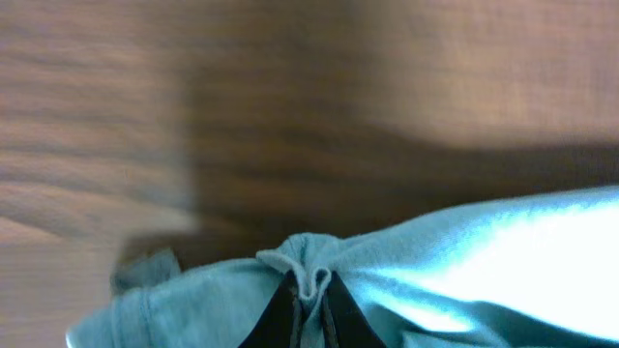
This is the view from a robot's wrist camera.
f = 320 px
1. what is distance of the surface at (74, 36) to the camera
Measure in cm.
roughly 11.3 cm
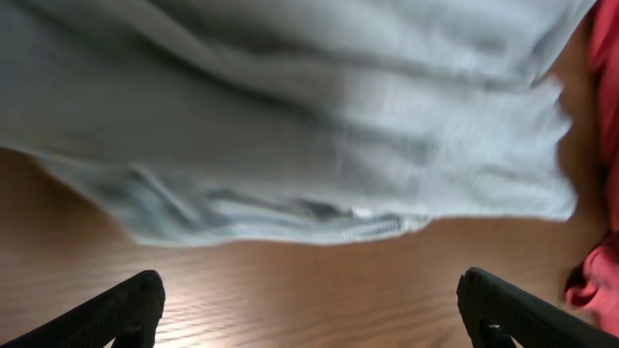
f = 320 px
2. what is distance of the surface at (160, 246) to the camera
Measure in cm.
roughly 13.4 cm
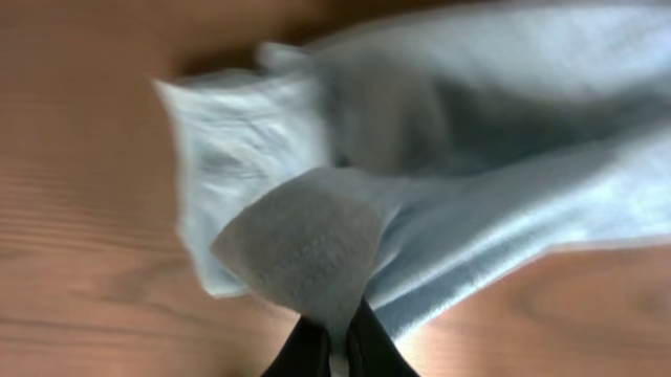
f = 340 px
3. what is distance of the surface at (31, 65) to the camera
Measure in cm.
roughly 20.4 cm
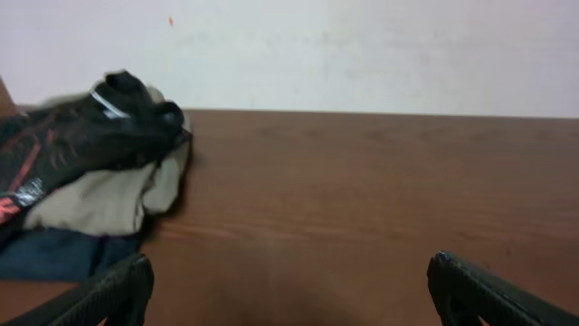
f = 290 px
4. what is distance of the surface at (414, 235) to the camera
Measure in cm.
roughly 32.9 cm
